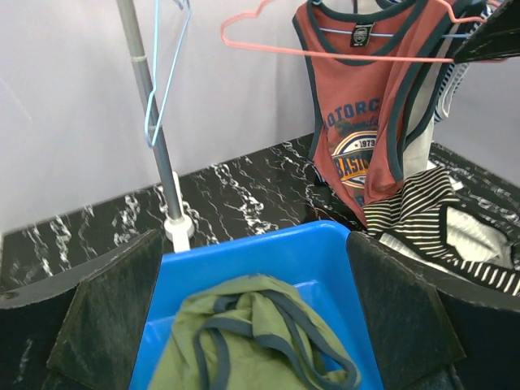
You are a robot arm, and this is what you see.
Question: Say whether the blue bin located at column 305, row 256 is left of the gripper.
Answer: No.

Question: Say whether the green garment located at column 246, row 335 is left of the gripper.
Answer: Yes.

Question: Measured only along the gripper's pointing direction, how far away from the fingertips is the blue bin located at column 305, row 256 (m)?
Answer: 0.191

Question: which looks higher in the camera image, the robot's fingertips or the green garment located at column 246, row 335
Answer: The robot's fingertips.

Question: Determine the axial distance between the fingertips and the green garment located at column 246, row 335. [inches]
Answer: 2.3

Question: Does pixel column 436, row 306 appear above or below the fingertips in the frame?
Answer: Below.

